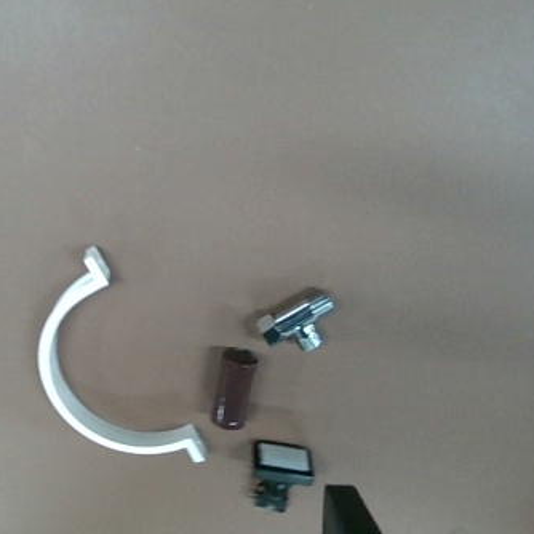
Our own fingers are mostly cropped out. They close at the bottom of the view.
Input: Give me the depth of the metal fitting at column 293, row 318.
(A) 48 centimeters
(B) 29 centimeters
(C) 79 centimeters
Output: A
Input: How far to the side of the end effector does the metal fitting at column 293, row 318 lie?
(A) right: 10 centimeters
(B) left: 10 centimeters
Output: A
Input: What is the Euclidean distance from the gripper fingertips to the curved bracket at column 136, row 442?
(A) 37 centimeters
(B) 55 centimeters
(C) 25 centimeters
Output: A
